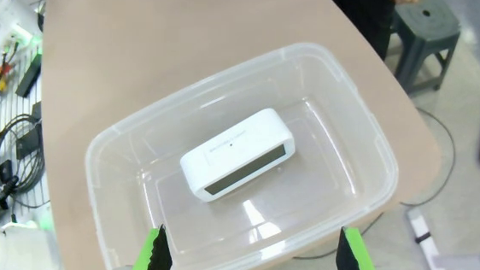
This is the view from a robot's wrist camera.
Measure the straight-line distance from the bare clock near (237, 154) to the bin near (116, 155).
0.168 meters.
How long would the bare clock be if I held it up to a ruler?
0.132 meters.
